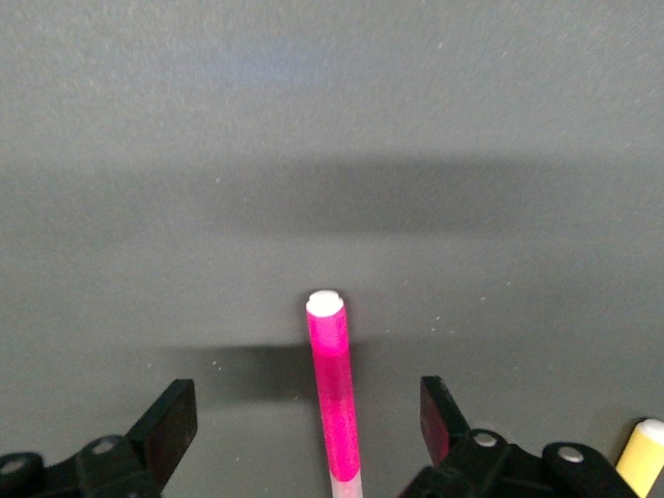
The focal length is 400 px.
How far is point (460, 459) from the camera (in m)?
0.098
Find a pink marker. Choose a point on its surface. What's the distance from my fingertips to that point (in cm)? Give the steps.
Where the fingertips would meet: at (309, 405), depth ~ 16.4 cm
Pink marker: at (326, 311), depth ~ 16.2 cm
Ahead = object depth - fingertip depth = 16.2 - 16.4 = -0.2 cm
Right of the fingertips ~ 0.7 cm
Down from the fingertips ~ -3.9 cm
Distance = sqrt(ahead**2 + right**2 + down**2) = sqrt((-0.2)**2 + 0.7**2 + (-3.9)**2) = 4.0 cm
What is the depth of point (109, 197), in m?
0.155
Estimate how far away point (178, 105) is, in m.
0.145
